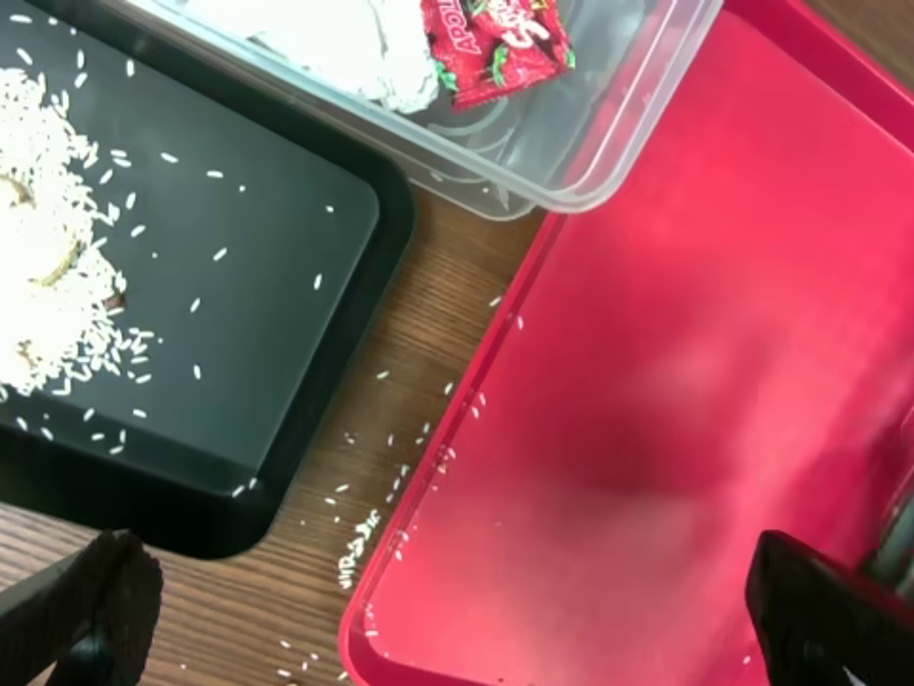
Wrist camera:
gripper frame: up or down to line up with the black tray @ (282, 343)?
down
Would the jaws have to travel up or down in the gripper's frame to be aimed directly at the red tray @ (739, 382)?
down
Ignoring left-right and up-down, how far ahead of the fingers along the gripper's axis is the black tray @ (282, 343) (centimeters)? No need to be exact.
18 cm
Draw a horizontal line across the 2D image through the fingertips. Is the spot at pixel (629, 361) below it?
no
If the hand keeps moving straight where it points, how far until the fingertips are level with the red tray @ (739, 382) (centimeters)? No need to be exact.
23 cm
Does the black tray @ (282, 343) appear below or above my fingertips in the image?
above
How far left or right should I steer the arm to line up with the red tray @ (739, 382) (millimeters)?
right 161 mm
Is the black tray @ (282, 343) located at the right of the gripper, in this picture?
no
